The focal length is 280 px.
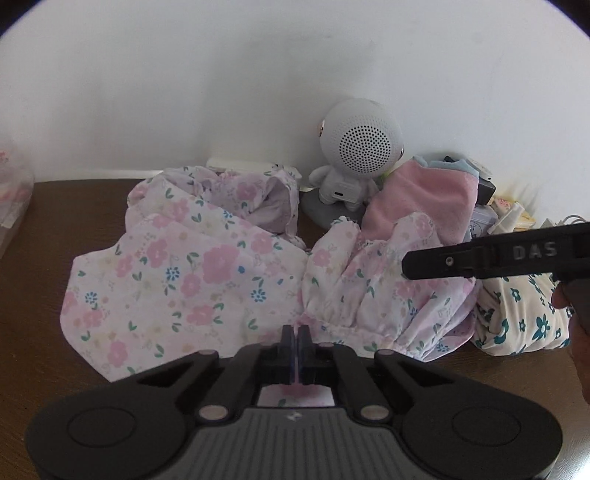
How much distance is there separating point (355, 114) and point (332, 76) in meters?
0.053

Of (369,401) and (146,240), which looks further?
(146,240)

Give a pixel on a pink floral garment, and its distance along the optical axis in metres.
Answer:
[192,281], 0.153 metres

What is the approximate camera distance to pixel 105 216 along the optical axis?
21.2 cm

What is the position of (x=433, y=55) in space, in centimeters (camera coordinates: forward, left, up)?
(19.5, -14.6, 22.2)

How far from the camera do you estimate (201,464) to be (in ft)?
0.128

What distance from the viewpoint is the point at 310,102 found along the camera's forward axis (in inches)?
9.50

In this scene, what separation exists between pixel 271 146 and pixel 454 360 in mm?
270

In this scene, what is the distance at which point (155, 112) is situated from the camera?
229 mm

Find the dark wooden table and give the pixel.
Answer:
(41,295)

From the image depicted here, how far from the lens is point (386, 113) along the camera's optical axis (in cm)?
20.1

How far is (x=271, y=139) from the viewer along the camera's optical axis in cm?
27.0

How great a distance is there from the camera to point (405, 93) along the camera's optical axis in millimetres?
231

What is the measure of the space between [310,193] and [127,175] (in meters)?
0.215

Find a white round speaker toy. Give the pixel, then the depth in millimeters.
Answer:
(360, 148), 228 millimeters

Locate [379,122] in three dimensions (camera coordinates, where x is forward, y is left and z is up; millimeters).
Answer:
(203, -73, 123)

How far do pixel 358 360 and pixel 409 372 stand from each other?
19 mm

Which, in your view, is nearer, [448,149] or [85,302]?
[85,302]

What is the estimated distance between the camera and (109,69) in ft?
0.591
